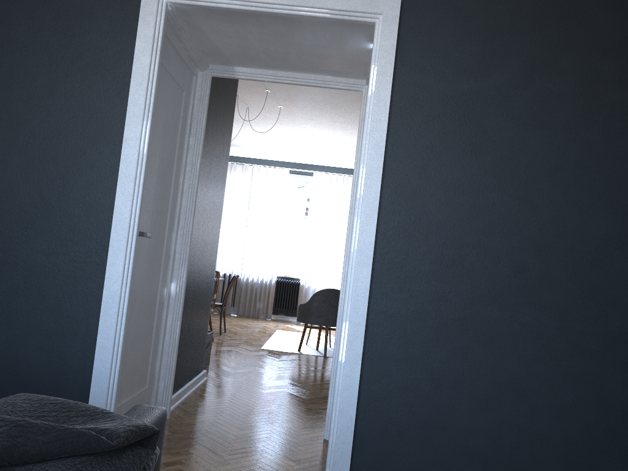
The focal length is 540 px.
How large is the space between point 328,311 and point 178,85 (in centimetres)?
386

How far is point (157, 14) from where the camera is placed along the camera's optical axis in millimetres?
2487

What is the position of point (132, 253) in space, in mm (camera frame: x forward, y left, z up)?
(2454, 821, -42)

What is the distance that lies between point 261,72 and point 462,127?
1503mm

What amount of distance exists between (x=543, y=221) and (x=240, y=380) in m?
3.06

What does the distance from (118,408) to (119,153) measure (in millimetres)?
1270

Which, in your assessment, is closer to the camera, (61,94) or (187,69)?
(61,94)

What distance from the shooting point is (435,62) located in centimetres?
245

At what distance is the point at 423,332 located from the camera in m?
2.40

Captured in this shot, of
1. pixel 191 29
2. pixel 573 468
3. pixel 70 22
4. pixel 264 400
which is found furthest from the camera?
pixel 264 400

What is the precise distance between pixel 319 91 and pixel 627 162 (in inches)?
164

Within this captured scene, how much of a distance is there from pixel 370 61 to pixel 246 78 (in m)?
0.86

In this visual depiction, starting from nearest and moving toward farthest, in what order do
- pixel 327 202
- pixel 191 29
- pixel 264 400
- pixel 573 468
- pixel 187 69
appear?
1. pixel 573 468
2. pixel 191 29
3. pixel 187 69
4. pixel 264 400
5. pixel 327 202

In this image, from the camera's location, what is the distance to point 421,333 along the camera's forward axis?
2401 millimetres

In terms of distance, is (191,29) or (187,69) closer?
(191,29)

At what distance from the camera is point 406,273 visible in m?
2.42

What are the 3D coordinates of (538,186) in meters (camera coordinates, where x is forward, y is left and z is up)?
(2.41, -1.00, 0.26)

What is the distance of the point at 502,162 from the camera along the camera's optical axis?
2424 millimetres

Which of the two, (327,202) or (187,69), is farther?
(327,202)

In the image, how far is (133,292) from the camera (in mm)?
2779

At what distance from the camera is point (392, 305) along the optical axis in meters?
2.41

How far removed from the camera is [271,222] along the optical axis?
993cm

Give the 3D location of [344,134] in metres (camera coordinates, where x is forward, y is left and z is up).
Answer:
(7.87, -0.44, 1.59)
